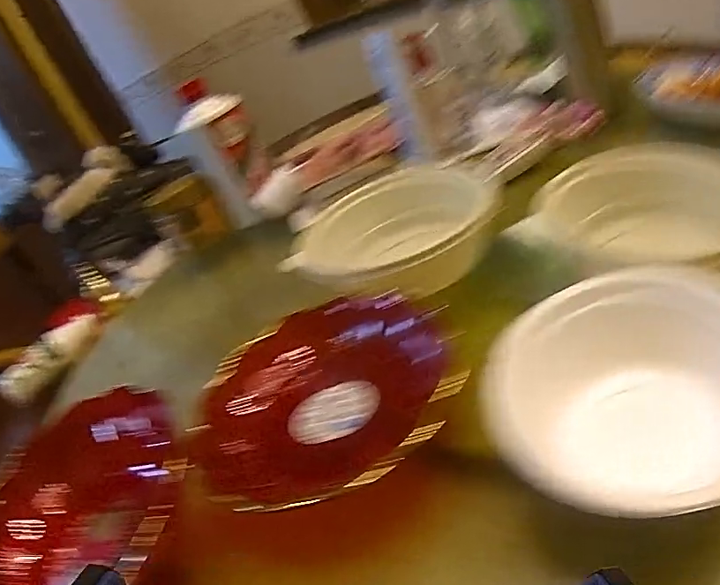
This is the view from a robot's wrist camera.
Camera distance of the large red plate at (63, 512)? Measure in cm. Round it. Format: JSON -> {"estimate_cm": 33}
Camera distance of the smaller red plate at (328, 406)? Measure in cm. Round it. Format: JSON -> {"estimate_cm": 32}
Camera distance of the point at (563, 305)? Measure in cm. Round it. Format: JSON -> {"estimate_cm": 25}
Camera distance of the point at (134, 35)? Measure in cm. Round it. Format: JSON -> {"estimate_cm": 176}
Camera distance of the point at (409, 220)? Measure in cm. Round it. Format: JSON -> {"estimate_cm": 45}
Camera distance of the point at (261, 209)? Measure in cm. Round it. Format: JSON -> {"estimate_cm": 59}
